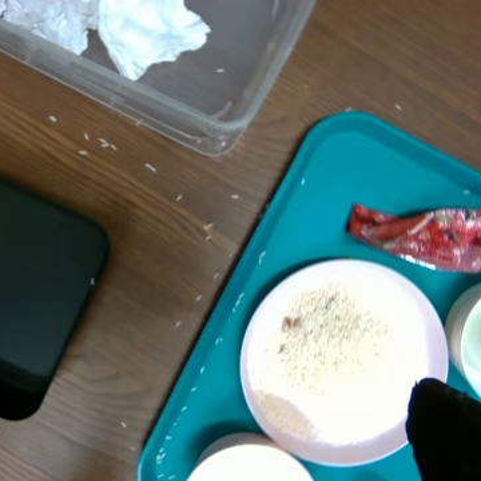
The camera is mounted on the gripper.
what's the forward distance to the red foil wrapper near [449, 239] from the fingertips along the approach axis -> 264 mm
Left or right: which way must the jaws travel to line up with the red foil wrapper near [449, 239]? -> right
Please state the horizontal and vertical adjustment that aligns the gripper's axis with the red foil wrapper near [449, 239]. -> right: 212 mm, down: 90 mm
